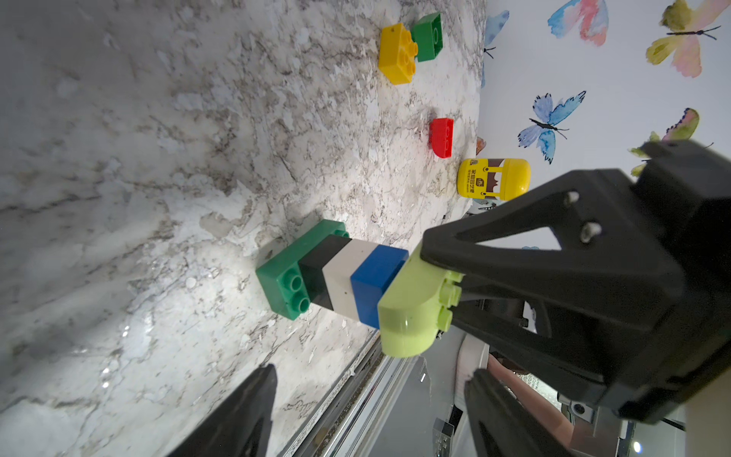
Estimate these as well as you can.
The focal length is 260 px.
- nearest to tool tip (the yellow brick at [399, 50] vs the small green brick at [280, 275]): The small green brick
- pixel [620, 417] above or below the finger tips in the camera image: Below
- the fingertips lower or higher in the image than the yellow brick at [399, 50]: Lower
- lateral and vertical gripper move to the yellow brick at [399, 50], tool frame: Right 2.6 cm, then up 11.9 cm
